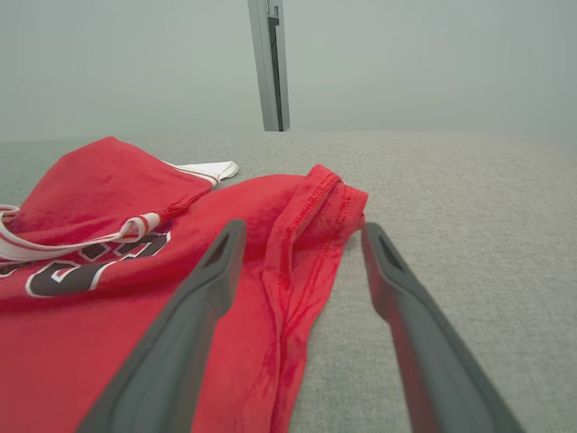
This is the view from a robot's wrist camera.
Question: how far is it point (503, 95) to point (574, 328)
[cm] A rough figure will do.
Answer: 64 cm

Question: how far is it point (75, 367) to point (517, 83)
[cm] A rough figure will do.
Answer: 82 cm

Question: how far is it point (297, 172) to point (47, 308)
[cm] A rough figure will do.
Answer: 22 cm

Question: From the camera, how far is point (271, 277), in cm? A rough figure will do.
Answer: 18 cm

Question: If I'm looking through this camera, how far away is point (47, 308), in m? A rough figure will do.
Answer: 0.19 m

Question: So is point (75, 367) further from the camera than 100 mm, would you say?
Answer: Yes

